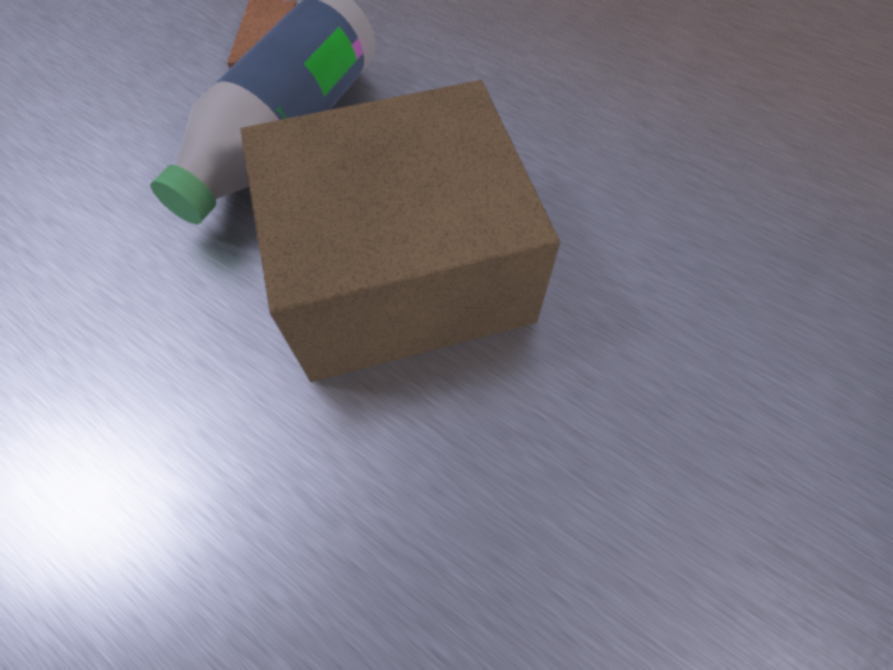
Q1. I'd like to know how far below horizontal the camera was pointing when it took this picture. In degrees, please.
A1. approx. 62 deg

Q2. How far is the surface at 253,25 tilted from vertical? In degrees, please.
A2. approx. 90 deg

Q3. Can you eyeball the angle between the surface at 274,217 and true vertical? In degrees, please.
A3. approx. 90 deg

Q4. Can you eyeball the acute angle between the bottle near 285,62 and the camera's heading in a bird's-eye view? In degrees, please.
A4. approx. 27 deg

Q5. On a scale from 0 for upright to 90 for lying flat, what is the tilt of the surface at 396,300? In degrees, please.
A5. approx. 0 deg

